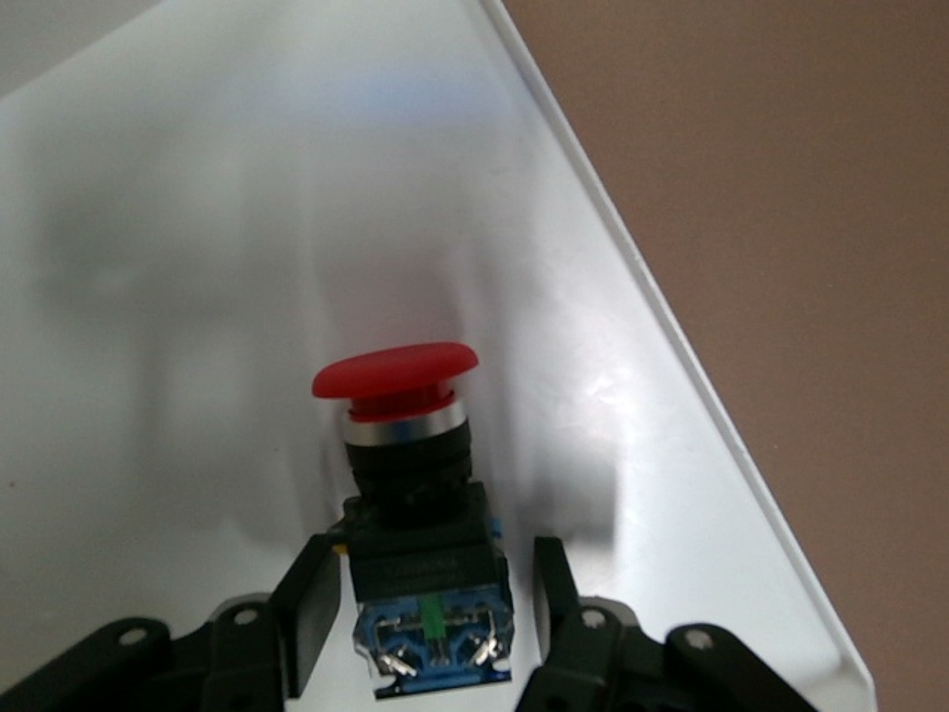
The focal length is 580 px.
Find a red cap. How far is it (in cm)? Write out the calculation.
Location: (393, 384)
Opposite edges: (321, 397), (464, 371)
Apparent size = √((464 − 321)² + (397 − 371)²) = 145 px
Physical size ≈ 3.4 cm
Depth = focal length × physical size ÷ apparent size = 580 × 3.4 ÷ 145 = 13.6 cm
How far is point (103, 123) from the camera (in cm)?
15.2
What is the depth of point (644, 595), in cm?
16.1
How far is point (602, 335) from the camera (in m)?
0.16
